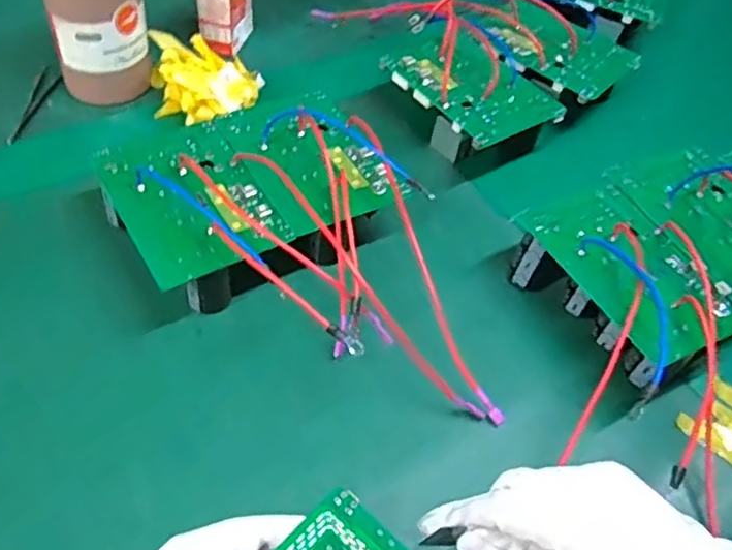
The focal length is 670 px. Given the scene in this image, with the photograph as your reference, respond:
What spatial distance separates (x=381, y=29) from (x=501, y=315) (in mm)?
408

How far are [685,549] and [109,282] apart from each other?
0.419 m

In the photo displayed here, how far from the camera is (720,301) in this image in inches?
19.87

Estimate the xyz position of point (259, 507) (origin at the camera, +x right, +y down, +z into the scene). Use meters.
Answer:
(-0.070, 0.151, 0.434)

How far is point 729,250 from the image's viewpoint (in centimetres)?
54.4

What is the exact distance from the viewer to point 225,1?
0.678 metres

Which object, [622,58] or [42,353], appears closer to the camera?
[42,353]

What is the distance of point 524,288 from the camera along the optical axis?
561 millimetres

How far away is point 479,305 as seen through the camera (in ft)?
1.837

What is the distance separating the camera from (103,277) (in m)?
0.521

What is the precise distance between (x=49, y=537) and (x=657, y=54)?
76.9 centimetres

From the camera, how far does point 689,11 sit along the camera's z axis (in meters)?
0.848

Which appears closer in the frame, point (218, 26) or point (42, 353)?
point (42, 353)

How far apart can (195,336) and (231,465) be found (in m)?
0.103

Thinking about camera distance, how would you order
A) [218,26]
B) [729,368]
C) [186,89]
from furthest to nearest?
[218,26]
[186,89]
[729,368]

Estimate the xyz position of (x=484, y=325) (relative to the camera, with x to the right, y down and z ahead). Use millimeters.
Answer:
(95, 40, 552)

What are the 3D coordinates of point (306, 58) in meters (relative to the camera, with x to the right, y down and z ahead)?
(-0.072, -0.256, 0.778)

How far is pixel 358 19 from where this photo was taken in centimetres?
79.4

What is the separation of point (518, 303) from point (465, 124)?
0.171m

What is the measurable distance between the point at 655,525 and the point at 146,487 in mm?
295

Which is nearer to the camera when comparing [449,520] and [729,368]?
[449,520]

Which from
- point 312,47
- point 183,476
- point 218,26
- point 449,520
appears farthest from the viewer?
point 312,47

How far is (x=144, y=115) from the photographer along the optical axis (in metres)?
0.652
